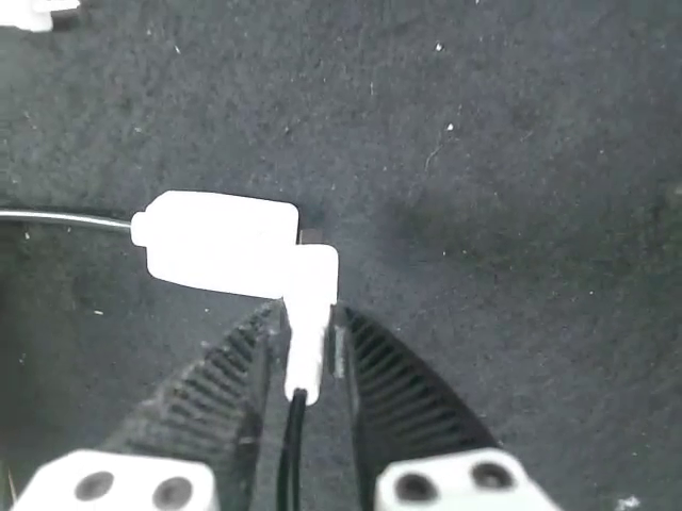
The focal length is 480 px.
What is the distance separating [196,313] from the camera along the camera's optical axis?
19.3 centimetres

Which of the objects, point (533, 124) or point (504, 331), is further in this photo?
point (504, 331)

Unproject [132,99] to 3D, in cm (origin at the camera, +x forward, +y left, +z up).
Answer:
(15.9, 6.6, 4.9)

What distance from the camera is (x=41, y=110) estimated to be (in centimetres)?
16.1

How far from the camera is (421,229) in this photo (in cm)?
17.5

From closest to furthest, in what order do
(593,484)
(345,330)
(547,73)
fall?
(345,330), (547,73), (593,484)

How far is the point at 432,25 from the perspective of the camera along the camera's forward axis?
14.8cm

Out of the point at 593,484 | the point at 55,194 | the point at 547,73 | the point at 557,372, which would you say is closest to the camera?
the point at 547,73

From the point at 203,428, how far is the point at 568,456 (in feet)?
0.630

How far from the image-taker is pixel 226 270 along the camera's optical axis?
0.533 feet

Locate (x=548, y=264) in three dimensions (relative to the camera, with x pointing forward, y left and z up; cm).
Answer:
(18.0, -7.9, -0.6)

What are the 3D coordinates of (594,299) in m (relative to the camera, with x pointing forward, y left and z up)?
(0.185, -0.099, -0.020)

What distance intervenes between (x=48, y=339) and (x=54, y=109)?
0.096 meters

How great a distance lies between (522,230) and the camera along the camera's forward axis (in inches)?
6.87

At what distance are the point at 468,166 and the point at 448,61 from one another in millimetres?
35

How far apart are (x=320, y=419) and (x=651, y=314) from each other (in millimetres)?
141

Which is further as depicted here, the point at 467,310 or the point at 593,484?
the point at 593,484

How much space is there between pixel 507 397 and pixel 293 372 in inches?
4.73

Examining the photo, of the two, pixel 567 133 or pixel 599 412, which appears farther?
pixel 599 412

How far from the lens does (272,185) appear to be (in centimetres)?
17.0

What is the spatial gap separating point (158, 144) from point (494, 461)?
0.140 meters

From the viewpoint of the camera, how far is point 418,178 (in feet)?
0.550

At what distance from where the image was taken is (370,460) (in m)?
0.081
